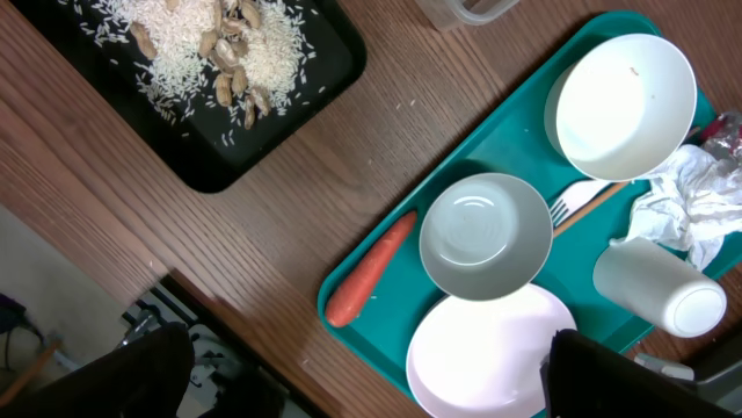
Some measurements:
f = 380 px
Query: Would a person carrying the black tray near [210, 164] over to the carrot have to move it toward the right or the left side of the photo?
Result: right
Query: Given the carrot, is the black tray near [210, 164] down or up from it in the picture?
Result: up
